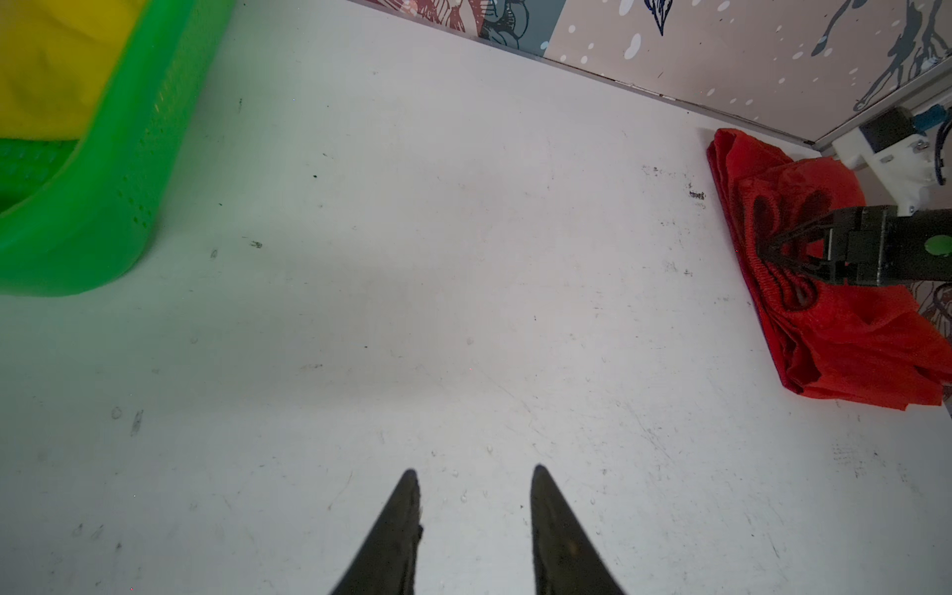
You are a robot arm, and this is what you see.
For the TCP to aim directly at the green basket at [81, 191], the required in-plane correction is 5.5 in left and 2.5 in up.
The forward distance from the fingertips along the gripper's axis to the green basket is 2.4 in.
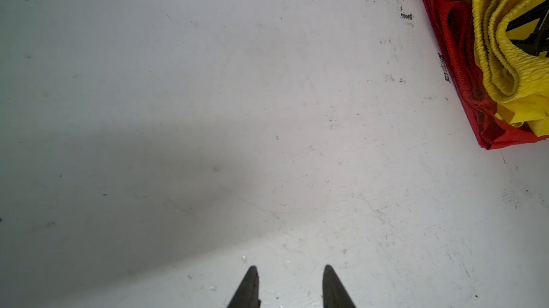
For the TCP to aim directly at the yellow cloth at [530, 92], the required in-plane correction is 11.8 in right and 1.7 in up.
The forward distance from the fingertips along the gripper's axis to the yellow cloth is 7.6 in.
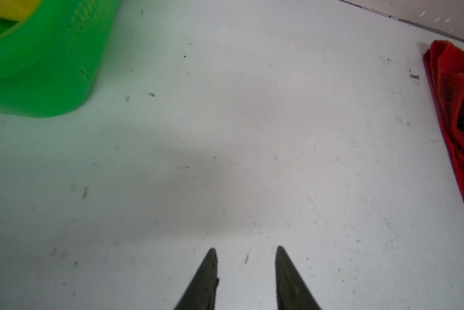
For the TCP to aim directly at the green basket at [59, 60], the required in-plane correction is 5.1 in left and 3.4 in up.
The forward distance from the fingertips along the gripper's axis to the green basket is 3.1 in.
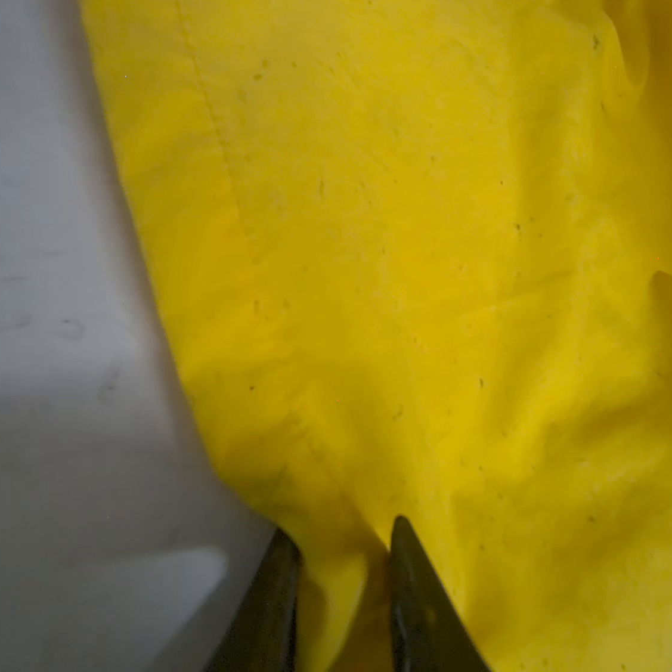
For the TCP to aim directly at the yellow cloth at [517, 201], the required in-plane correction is 2.5 in right and 2.2 in up.
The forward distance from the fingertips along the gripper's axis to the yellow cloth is 3.1 in.
